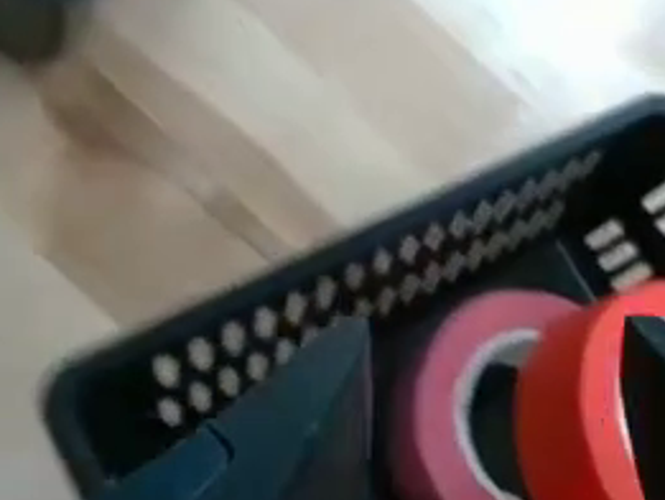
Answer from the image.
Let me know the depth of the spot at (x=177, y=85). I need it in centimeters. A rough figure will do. 23 cm
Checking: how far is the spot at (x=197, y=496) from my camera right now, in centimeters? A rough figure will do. 6 cm
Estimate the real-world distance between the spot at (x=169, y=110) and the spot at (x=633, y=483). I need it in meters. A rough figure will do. 0.15 m
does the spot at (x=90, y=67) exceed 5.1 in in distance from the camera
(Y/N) Y
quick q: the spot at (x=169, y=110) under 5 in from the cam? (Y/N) N
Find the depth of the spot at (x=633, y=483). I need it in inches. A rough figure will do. 6 in
